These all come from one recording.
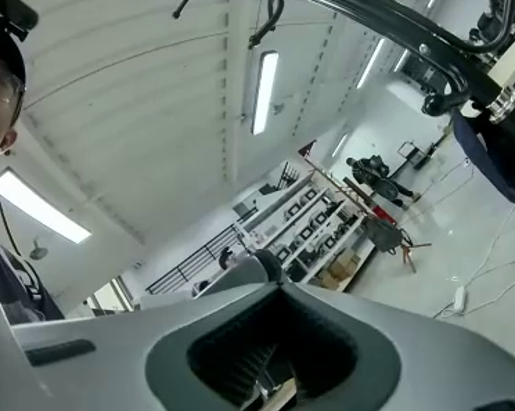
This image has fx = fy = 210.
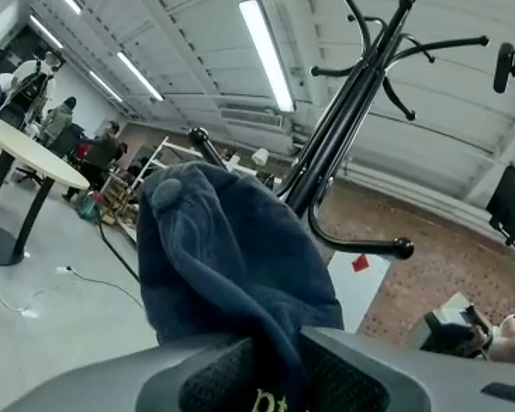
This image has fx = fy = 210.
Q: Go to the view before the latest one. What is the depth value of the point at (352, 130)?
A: Estimated at 4.30 m.
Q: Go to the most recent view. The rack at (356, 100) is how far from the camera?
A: The camera is 0.26 m from the rack at (356, 100).
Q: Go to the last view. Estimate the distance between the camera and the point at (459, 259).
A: About 1.80 m from the camera.
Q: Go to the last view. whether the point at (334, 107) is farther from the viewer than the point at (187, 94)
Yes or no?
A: no
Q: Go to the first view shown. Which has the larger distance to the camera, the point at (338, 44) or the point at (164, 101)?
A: The more distant is the point at (338, 44).
